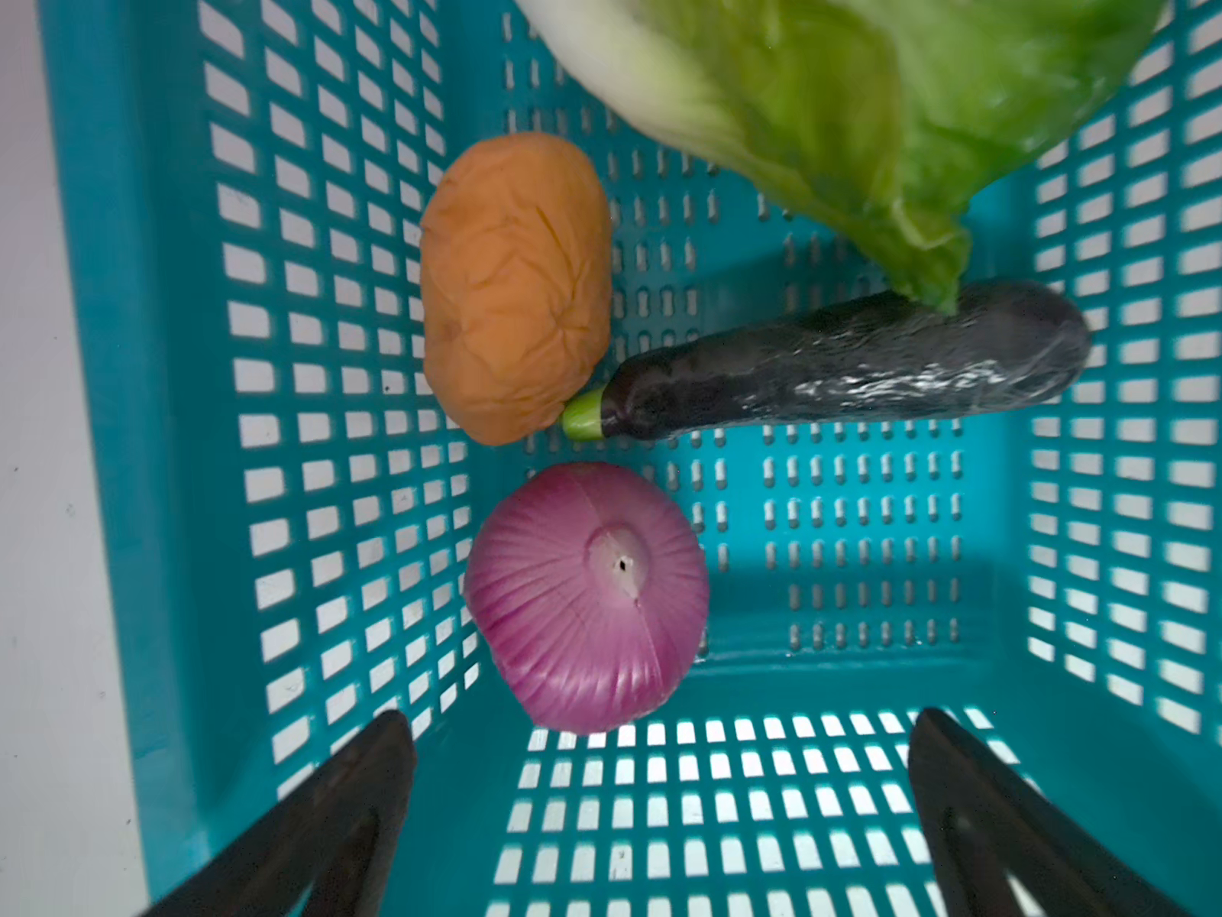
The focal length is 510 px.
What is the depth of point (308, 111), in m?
0.120
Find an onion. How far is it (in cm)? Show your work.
Position in the image: (586, 568)
Opposite edges: (534, 477), (650, 710)
Size in the image = √((650 - 534)² + (710 - 477)²) = 260 px
Real size ≈ 6.9 cm
Depth = focal length · real size / size in the image = 510 · 6.9 / 260 = 13.5 cm
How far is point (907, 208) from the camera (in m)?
0.095
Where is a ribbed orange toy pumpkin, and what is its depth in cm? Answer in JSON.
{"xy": [515, 227], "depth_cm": 12.9}
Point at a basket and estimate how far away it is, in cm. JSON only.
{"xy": [1095, 571], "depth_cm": 16.4}
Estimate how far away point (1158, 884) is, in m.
0.133
